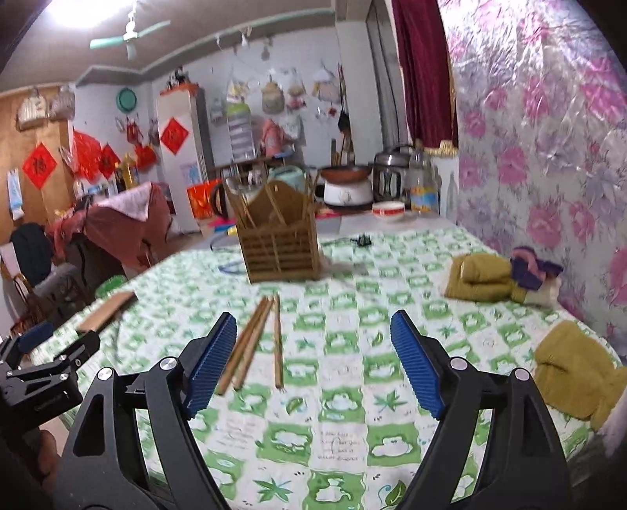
Question: Could you estimate how far the wooden holder at (280, 251) is from the camera (millimeters)? Use a full sentence.
Answer: The camera sees the wooden holder at (280, 251) at a depth of 459 mm.

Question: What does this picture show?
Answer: A gripper with blue pads reaches over a table with a green and white patterned cloth, holding a woven basket-like holder, some wooden sticks and folded mustard-coloured fabric, in a cluttered room with red decorations and items hanging on the wall.

Question: Width across the wooden holder at (280, 251), please. (in millimeters) Use a full sentence.
Answer: To fit around the wooden holder at (280, 251), the fingers should spread 153 mm.

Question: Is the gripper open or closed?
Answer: The gripper is open, with a wide gap between its two fingers.

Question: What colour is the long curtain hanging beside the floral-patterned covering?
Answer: Dark red

